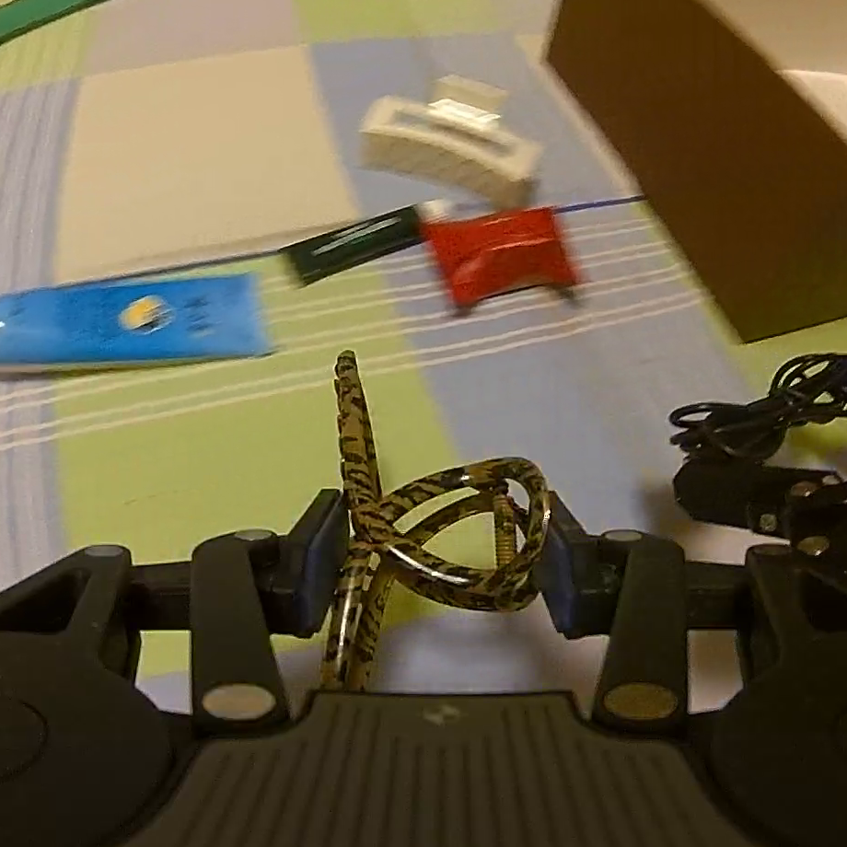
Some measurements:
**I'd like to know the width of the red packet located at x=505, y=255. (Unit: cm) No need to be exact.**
4 cm.

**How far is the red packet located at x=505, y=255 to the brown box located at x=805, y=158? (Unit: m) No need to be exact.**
0.14 m.

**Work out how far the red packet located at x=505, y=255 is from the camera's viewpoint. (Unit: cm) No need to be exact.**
29 cm.

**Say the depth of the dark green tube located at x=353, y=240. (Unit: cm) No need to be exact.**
31 cm.

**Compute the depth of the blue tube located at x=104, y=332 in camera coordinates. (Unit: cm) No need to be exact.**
25 cm.

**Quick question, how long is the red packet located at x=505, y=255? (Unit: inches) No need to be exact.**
2 in.

